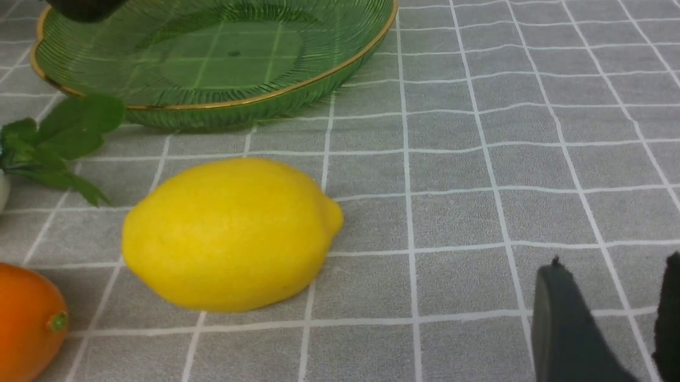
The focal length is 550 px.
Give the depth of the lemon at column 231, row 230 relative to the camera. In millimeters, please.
Depth: 216 mm.
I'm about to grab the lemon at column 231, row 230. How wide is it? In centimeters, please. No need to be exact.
9 cm wide.
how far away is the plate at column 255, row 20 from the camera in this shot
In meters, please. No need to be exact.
Somewhere near 0.45 m.
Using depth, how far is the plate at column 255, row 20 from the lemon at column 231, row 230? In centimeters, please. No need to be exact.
Looks like 29 cm.
